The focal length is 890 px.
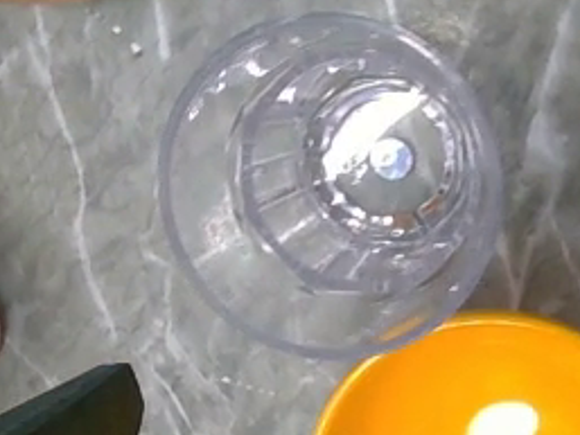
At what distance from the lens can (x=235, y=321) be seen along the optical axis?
31.8cm

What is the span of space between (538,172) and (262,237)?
9.8 centimetres

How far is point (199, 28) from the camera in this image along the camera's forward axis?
0.308 metres

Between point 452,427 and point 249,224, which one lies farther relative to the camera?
point 249,224

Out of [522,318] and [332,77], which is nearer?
[522,318]

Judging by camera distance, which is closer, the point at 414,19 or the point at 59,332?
the point at 414,19

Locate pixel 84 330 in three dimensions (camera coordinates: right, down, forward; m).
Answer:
(-0.075, 0.042, 0.340)

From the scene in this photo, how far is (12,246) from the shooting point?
0.342m

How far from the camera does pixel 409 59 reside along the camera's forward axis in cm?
29.0

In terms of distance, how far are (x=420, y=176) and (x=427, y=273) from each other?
33 millimetres

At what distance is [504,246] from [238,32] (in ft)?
0.373

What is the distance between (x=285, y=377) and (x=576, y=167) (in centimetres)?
12.7

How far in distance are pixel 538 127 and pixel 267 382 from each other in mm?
132

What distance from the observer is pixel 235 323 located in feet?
1.043

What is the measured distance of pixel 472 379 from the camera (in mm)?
276

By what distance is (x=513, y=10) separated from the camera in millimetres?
279

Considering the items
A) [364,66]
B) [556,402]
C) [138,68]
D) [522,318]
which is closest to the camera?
[522,318]

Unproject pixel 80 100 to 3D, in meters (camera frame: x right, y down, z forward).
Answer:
(-0.071, -0.040, 0.325)

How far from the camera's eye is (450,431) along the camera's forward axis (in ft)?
0.925

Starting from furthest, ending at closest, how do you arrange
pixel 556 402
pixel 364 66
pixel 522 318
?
pixel 364 66
pixel 556 402
pixel 522 318

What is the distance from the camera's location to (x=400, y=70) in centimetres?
29.2

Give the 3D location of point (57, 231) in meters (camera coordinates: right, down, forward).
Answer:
(-0.083, 0.006, 0.336)

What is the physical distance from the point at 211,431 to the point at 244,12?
0.497 feet
